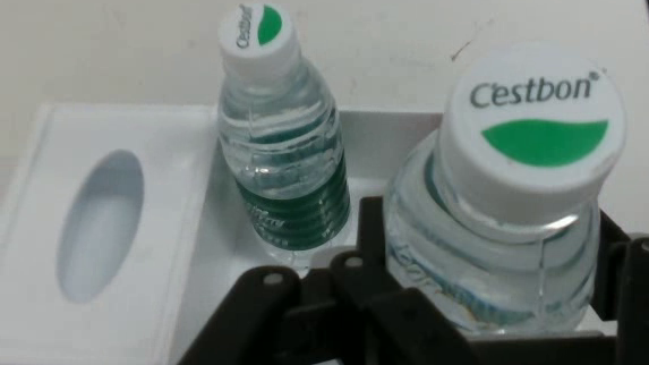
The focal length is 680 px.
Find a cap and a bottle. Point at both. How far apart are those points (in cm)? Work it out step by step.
Cap: pixel (257, 35), depth ≈ 27.8 cm
Bottle: pixel (280, 137), depth ≈ 31.1 cm
Offset in the image plane ≈ 4.1 cm
Depth offset = 31.1 − 27.8 = 3.3 cm
Total distance = √(offset in the image plane² + depth offset²) = √(4.1² + 3.3²) = 5.3 cm
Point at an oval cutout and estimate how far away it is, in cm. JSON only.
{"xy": [104, 215], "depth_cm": 44.8}
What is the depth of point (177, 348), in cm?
33.2
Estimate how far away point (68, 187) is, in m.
0.377
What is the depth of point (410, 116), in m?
0.392
